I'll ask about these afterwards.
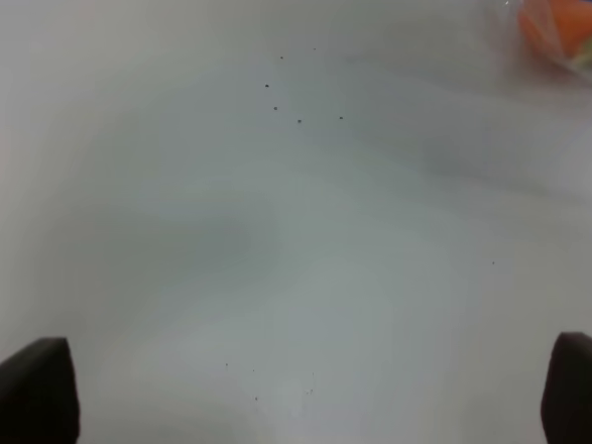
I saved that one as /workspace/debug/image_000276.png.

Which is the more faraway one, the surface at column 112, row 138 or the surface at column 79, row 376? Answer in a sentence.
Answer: Seen from the camera, of the surface at column 112, row 138 and the surface at column 79, row 376 the further one is the surface at column 112, row 138.
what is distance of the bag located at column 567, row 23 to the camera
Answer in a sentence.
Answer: Along the camera's viewing axis, the bag located at column 567, row 23 is 42.0 centimeters out.
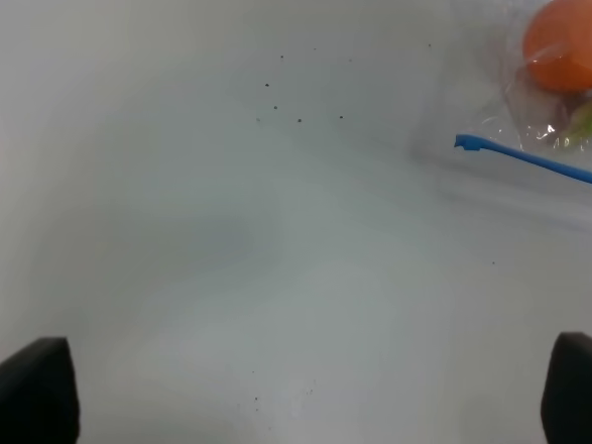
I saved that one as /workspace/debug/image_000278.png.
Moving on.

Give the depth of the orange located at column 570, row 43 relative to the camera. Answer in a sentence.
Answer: In this image, the depth of the orange located at column 570, row 43 is roughly 40.8 centimeters.
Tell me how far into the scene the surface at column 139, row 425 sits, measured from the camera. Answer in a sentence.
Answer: Along the camera's viewing axis, the surface at column 139, row 425 is 36.8 centimeters out.
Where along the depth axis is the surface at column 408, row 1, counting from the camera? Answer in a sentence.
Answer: The camera's distance to the surface at column 408, row 1 comes out to 48.3 centimeters.
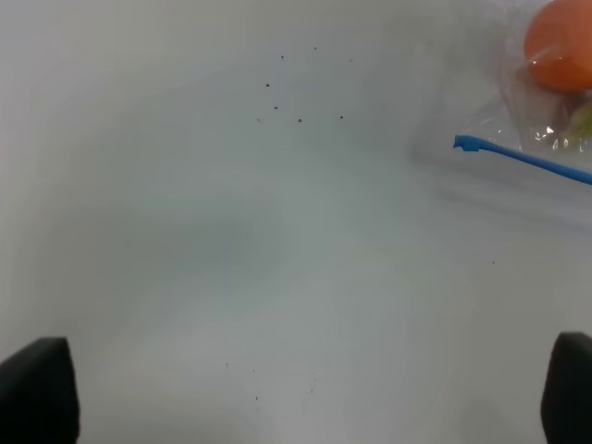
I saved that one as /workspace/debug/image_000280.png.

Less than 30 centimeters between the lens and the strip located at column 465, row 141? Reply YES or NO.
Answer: NO
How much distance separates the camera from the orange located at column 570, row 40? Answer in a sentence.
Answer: From where the picture was taken, the orange located at column 570, row 40 is about 40.6 centimeters away.
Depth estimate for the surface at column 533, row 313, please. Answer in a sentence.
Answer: Seen from the camera, the surface at column 533, row 313 lies at a depth of 39.0 centimeters.
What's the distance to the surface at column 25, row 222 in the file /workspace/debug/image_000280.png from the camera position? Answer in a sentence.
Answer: The camera is separated from the surface at column 25, row 222 in the file /workspace/debug/image_000280.png by 41.8 centimeters.
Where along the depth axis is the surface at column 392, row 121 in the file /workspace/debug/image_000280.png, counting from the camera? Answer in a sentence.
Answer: Looking through the camera, the surface at column 392, row 121 in the file /workspace/debug/image_000280.png is about 44.4 centimeters away.
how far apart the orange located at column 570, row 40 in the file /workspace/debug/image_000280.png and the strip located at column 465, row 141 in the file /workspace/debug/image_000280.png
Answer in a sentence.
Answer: The actual distance between the orange located at column 570, row 40 in the file /workspace/debug/image_000280.png and the strip located at column 465, row 141 in the file /workspace/debug/image_000280.png is close to 9.0 centimeters.
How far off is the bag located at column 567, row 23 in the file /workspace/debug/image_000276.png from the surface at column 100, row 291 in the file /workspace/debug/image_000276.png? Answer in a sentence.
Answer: In the real scene, the surface at column 100, row 291 in the file /workspace/debug/image_000276.png and the bag located at column 567, row 23 in the file /workspace/debug/image_000276.png are separated by 35.8 centimeters, point to point.
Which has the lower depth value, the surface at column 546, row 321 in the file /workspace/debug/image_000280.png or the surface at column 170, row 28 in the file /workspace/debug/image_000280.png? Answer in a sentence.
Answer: Comparing how far the surface at column 546, row 321 in the file /workspace/debug/image_000280.png and the surface at column 170, row 28 in the file /workspace/debug/image_000280.png are from the camera, the nearer is the surface at column 546, row 321 in the file /workspace/debug/image_000280.png.
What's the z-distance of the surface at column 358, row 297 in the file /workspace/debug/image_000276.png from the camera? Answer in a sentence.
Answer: The surface at column 358, row 297 in the file /workspace/debug/image_000276.png has a depth from the camera of 39.5 centimeters.
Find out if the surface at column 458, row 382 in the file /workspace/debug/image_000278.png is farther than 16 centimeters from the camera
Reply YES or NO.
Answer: YES
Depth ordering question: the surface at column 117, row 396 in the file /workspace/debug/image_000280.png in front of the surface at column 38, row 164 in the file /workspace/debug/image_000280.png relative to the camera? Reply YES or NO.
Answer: YES
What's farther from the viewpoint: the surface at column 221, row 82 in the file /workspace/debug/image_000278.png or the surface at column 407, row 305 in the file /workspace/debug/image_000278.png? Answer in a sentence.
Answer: Of the surface at column 221, row 82 in the file /workspace/debug/image_000278.png and the surface at column 407, row 305 in the file /workspace/debug/image_000278.png, the more distant from the viewpoint is the surface at column 221, row 82 in the file /workspace/debug/image_000278.png.
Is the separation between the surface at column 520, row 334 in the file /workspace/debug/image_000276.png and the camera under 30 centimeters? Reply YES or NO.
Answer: NO
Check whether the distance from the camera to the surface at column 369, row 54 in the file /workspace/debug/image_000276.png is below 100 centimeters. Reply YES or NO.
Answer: YES
